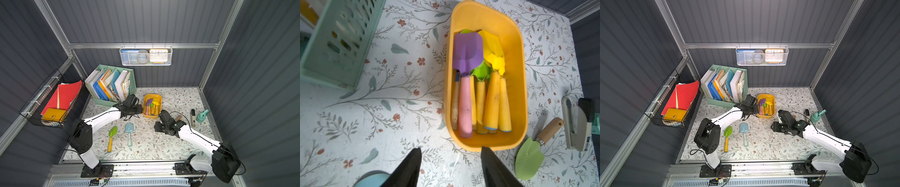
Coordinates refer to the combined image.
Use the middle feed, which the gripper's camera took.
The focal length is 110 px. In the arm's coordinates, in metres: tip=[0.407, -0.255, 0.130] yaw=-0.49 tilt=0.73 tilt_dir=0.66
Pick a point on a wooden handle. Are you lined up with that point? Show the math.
Wooden handle: pixel (550, 130)
Spot straight below the gripper: (428, 132)
Error right in the image ≈ 0.314 m
Error up in the image ≈ -0.006 m
Image right, in the arm's axes = (cos(yaw), sin(yaw)) = (cos(-0.49), sin(-0.49)) = (0.882, -0.471)
Image up, in the arm's axes = (-sin(yaw), cos(yaw)) = (0.471, 0.882)
Move = error right * image right + error up * image up = 0.314 * (0.882, -0.471) + (-0.006) * (0.471, 0.882) = (0.274, -0.153) m
New position = tip + move = (0.407, -0.255) + (0.274, -0.153) = (0.681, -0.408) m
Length of the move = sqrt(0.274^2 + (-0.153)^2) = 0.314 m
Lined up (within 0.02 m)? 0.314 >= 0.02, so no
